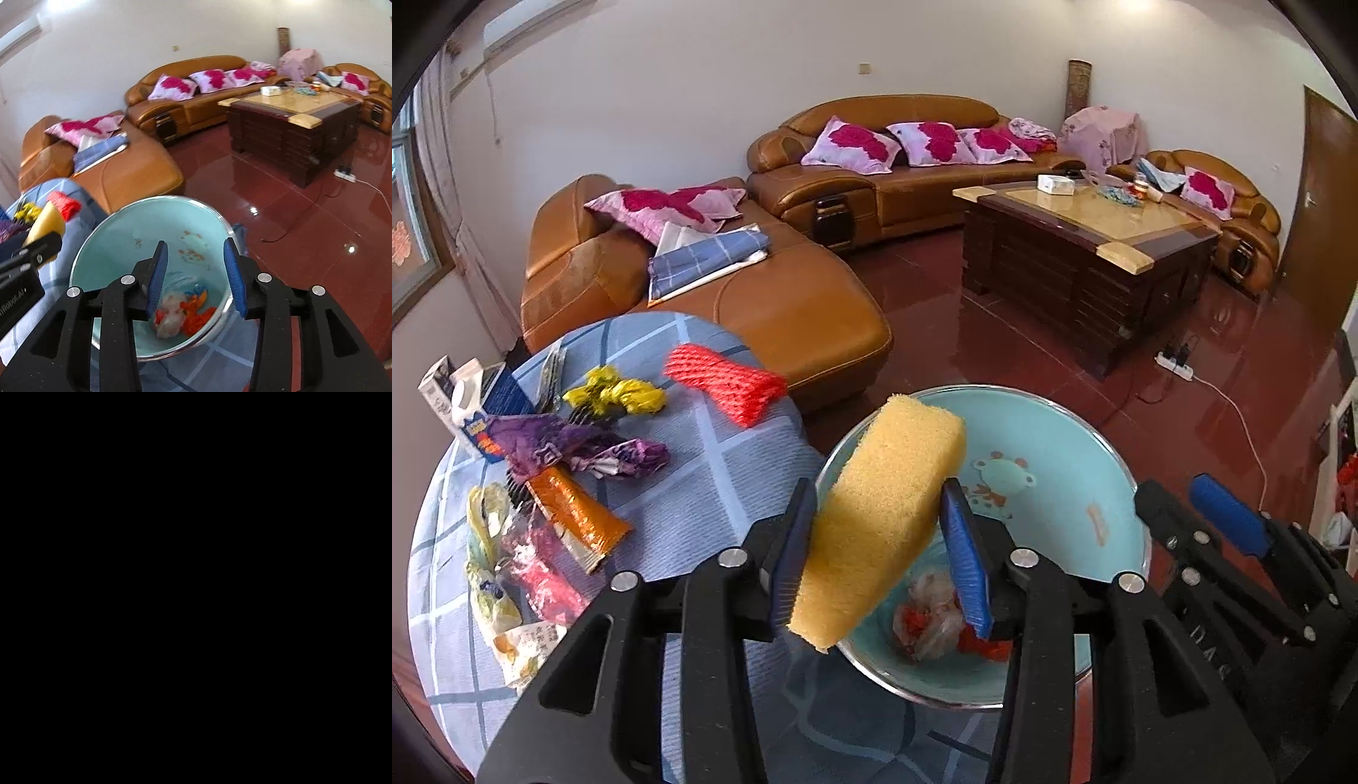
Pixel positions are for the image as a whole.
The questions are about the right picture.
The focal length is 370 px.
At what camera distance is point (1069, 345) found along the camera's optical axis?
4.034ft

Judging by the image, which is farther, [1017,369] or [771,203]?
[771,203]

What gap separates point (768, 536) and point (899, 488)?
0.043m

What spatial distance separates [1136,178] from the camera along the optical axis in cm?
128.9

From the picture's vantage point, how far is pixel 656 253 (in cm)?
109.4

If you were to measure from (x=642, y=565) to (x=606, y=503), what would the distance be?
7.2 cm

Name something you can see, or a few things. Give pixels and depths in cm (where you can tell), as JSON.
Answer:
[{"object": "purple wrapper", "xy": [573, 443], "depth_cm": 19.9}, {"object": "carton", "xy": [464, 404]}, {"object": "yellow wrapper", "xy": [615, 393], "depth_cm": 25.2}, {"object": "yellow sponge", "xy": [881, 513], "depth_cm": 10.9}, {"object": "orange packet", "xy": [576, 518], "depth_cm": 18.0}, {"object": "light blue basin", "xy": [1056, 482], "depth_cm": 28.2}]

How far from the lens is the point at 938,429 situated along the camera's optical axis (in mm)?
119

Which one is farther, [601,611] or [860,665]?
[860,665]

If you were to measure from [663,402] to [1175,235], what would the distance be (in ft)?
5.394

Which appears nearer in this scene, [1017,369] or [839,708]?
[839,708]

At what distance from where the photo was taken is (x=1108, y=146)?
226.4 centimetres

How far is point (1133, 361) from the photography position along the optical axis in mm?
1137

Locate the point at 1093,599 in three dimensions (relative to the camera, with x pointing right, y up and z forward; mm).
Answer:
(49, -46, 64)

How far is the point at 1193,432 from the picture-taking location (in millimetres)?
890

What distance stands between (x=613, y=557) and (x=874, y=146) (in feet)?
7.235

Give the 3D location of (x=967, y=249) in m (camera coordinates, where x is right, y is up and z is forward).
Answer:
(0.374, 0.603, 1.403)

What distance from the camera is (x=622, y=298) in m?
0.919
